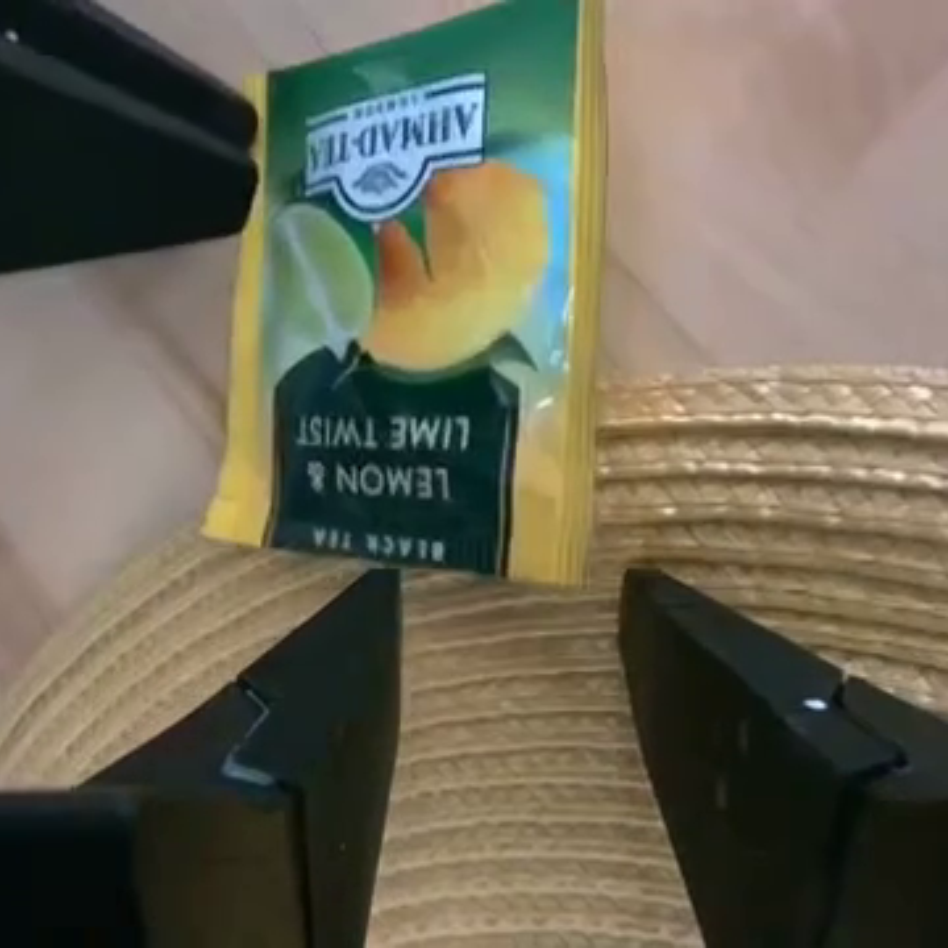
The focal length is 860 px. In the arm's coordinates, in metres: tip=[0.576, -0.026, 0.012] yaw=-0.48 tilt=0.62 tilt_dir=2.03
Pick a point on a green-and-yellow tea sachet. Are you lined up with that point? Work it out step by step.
Green-and-yellow tea sachet: at (414, 293)
Going straight down, the gripper lands at: (556, 607)
Error right in the image: about -0.019 m
Error up in the image: about 0.043 m
Image right, in the arm's axes = (cos(yaw), sin(yaw)) = (cos(-0.48), sin(-0.48)) = (0.887, -0.462)
Image up, in the arm's axes = (-sin(yaw), cos(yaw)) = (0.462, 0.887)
Move = error right * image right + error up * image up = -0.019 * (0.887, -0.462) + 0.043 * (0.462, 0.887) = (0.003, 0.047) m
Target = tip + move = (0.576, -0.026) + (0.003, 0.047) = (0.579, 0.021) m
Distance to move = sqrt(0.003^2 + 0.047^2) = 0.047 m
Lined up (within 0.02 m)? 0.047 >= 0.02, so no
